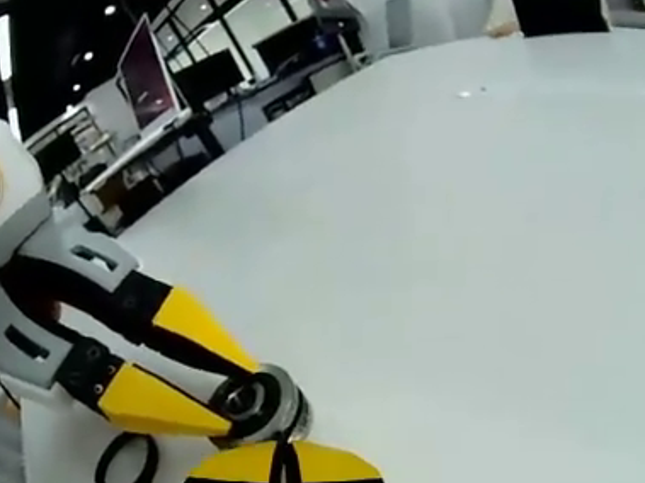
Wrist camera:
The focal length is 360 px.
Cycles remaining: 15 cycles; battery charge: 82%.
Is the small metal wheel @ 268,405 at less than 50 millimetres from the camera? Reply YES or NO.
NO.

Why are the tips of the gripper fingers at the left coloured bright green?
The tips of those gripper fingers are yellow, not green.

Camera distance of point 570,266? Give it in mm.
139

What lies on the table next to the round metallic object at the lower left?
A thin black ring lies on the table next to the round metallic object.

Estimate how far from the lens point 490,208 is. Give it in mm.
199

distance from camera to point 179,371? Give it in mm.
187

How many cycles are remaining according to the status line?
According to the status line, 15 cycles are remaining.

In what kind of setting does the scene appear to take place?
The scene appears to take place in an indoor office or workshop with desks and monitors in the background.

